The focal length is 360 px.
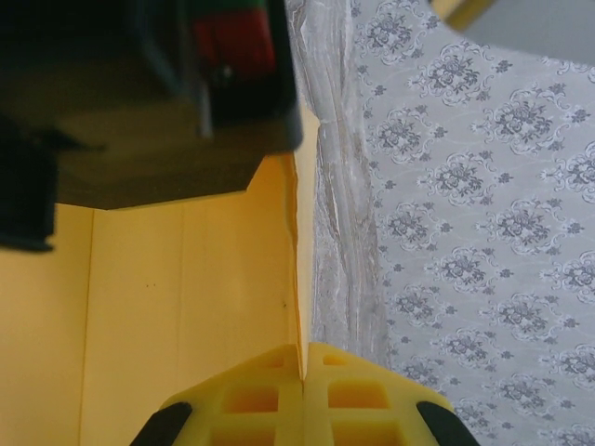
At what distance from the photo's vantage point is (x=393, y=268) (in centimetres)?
49.9

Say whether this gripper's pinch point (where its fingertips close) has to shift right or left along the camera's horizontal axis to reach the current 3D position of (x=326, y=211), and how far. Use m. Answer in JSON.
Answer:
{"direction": "right", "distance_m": 0.025}

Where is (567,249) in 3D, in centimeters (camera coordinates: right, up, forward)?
(29.4, -2.9, 39.3)

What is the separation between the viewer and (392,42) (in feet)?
1.337

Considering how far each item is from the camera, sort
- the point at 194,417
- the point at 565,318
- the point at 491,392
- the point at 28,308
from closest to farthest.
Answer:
the point at 194,417 → the point at 28,308 → the point at 565,318 → the point at 491,392

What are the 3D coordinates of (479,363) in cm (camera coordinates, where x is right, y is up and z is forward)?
(24.3, -18.9, 48.5)

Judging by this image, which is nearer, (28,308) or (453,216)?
(28,308)

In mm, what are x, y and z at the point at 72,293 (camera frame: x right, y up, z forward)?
(-91, -28, 146)

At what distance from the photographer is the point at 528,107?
1.208ft

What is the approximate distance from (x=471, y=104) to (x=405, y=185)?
0.116m

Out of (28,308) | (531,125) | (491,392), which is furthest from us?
(491,392)

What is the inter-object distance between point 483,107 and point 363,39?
15.6 centimetres

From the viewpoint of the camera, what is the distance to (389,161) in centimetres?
45.4

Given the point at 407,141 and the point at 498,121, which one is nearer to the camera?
the point at 498,121

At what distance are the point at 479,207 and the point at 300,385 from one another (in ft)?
1.356

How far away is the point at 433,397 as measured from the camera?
0.211 feet

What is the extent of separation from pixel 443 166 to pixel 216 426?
1.385 ft

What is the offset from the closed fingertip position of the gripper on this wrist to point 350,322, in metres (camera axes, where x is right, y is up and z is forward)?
(0.055, -0.072, 0.298)

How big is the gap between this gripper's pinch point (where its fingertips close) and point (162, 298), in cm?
8.3

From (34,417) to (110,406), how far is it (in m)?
0.026

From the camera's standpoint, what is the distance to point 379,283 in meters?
0.475

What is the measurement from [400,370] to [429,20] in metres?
0.471

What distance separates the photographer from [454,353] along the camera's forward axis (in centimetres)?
49.8

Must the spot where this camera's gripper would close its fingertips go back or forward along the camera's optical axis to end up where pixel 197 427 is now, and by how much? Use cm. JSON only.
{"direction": "back", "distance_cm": 3.6}

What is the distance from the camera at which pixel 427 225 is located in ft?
1.500

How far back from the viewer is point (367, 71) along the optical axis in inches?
16.94

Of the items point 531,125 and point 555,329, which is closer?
point 531,125
